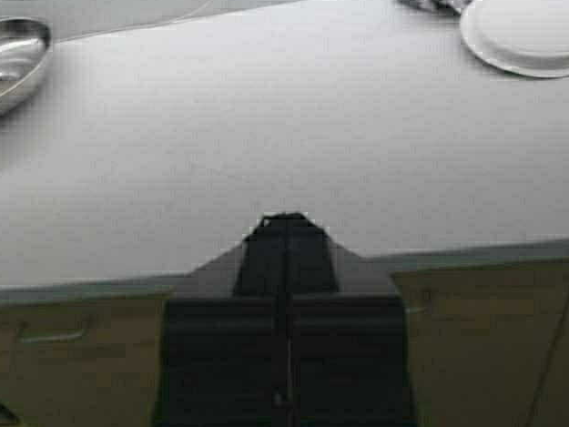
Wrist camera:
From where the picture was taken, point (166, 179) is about 71.3 cm away.
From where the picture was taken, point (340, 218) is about 61.3 cm away.
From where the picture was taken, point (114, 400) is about 88.1 cm away.
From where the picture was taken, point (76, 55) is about 97.6 cm away.
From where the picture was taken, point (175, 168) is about 72.4 cm away.
